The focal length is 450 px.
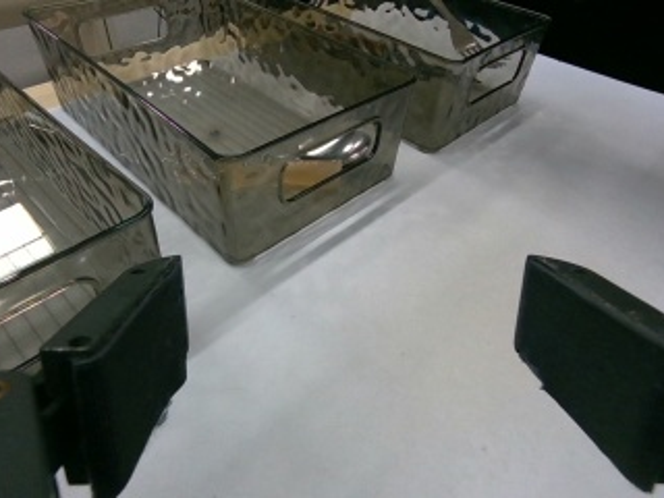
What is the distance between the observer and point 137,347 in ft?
0.24

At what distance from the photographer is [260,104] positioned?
15.68 inches

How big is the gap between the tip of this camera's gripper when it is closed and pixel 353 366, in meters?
0.12

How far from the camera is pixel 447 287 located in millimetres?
268

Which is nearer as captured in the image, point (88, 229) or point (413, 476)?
point (413, 476)

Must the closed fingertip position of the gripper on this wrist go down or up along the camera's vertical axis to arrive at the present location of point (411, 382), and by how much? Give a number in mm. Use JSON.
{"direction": "down", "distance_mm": 58}

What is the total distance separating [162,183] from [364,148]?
13.0 centimetres

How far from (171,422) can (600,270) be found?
26.5 cm

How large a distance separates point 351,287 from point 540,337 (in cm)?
17.4

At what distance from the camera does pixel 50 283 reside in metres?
0.16

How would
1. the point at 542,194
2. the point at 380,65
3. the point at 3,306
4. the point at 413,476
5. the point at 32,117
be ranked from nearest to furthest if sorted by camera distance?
1. the point at 3,306
2. the point at 413,476
3. the point at 32,117
4. the point at 380,65
5. the point at 542,194

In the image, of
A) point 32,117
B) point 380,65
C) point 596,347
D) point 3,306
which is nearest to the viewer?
point 596,347

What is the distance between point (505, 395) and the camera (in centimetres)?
22.1

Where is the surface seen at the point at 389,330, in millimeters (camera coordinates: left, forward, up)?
(-30, 243, -44)

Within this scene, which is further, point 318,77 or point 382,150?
point 318,77

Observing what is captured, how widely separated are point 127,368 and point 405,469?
15.8 cm

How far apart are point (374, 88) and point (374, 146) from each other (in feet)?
0.16

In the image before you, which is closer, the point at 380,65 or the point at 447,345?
the point at 447,345

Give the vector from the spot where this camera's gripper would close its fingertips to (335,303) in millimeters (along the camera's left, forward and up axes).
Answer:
(4, 139, -23)

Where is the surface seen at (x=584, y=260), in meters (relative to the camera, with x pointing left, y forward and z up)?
(-0.162, 0.293, -0.007)

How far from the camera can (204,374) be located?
0.21 m

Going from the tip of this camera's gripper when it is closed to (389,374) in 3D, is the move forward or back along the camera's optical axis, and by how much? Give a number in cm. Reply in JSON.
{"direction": "forward", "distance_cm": 11.0}

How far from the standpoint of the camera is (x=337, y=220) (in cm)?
30.1

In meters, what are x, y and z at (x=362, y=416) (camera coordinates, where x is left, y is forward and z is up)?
(-0.014, 0.208, -0.077)

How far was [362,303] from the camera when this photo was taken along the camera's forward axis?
0.834ft

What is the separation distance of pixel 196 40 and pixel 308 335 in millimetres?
345

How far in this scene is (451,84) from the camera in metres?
0.33
